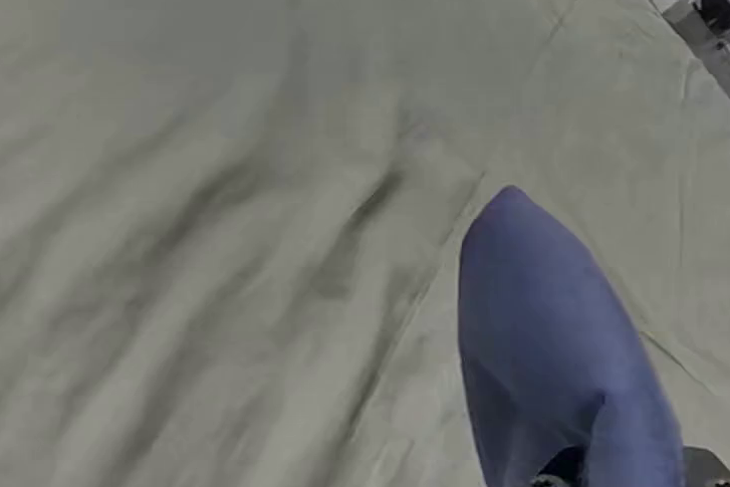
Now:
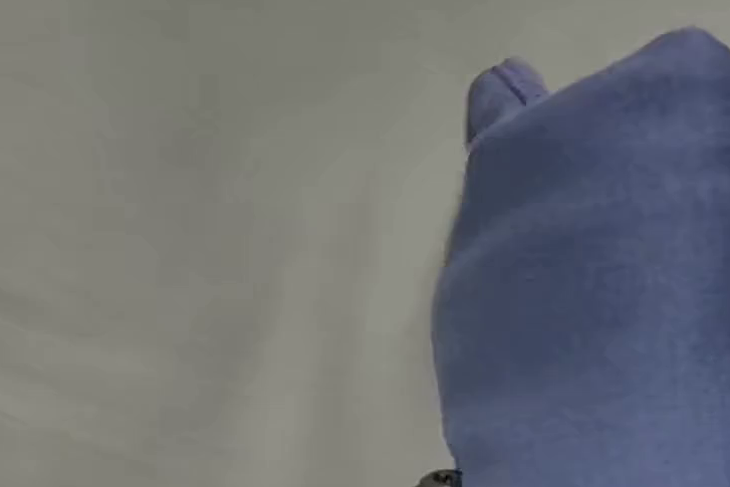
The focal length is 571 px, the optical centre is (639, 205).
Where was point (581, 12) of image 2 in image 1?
[426, 86]
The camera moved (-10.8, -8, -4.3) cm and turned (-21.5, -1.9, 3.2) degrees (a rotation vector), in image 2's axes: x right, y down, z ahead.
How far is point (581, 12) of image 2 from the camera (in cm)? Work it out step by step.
Match in image 1: (426, 86)
Lens distortion: too large to triangulate
Estimated depth ≈ 37.5 cm
